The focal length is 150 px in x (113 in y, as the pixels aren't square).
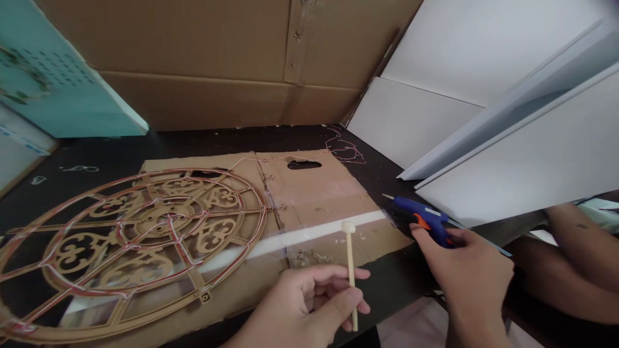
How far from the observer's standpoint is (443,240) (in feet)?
0.797

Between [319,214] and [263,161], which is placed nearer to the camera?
[319,214]

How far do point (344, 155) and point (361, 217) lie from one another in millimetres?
243

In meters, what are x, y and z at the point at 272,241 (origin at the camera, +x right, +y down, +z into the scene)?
(-0.050, 0.126, 0.219)

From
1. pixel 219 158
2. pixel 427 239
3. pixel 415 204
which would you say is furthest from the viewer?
pixel 219 158

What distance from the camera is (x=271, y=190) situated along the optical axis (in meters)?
0.293

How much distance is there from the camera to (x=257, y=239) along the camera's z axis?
8.48 inches

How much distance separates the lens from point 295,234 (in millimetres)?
234

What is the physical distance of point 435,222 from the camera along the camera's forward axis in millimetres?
274

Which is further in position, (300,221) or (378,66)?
(378,66)

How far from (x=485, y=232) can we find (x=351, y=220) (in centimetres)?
32.1

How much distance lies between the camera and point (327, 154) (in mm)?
429

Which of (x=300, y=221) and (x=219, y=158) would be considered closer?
(x=300, y=221)

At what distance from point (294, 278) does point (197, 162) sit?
0.322 meters

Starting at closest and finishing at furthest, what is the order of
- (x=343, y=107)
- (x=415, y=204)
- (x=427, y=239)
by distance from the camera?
(x=427, y=239)
(x=415, y=204)
(x=343, y=107)

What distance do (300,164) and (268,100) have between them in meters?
0.247

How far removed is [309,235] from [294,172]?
6.89 inches

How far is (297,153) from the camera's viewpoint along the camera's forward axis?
40.5 centimetres

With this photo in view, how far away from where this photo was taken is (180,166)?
30.2 centimetres

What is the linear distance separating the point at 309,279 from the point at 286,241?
0.262 ft

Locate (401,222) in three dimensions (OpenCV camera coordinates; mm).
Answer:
(178, 120, 292)

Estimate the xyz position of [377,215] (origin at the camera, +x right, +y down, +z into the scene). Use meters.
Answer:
(0.134, 0.102, 0.294)

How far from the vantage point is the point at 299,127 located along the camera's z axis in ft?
1.852
